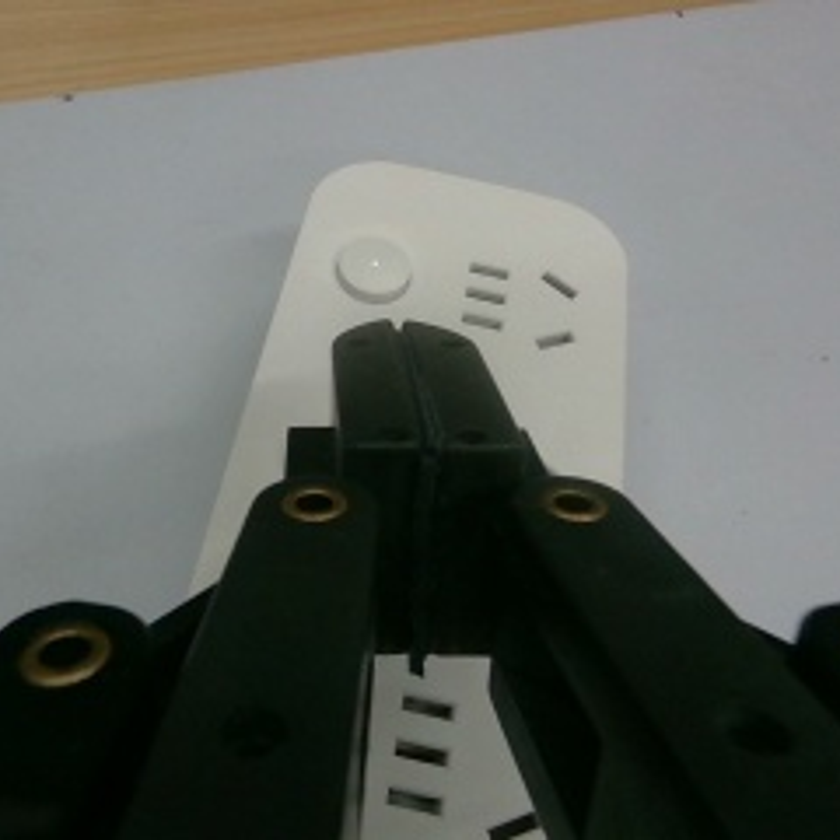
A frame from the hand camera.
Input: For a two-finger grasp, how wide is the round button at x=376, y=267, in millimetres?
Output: 14mm
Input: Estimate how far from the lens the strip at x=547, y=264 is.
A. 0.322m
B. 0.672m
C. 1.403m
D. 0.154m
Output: D.
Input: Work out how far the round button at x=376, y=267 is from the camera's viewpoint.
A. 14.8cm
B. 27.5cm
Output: A.
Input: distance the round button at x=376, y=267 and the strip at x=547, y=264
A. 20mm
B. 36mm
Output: B.
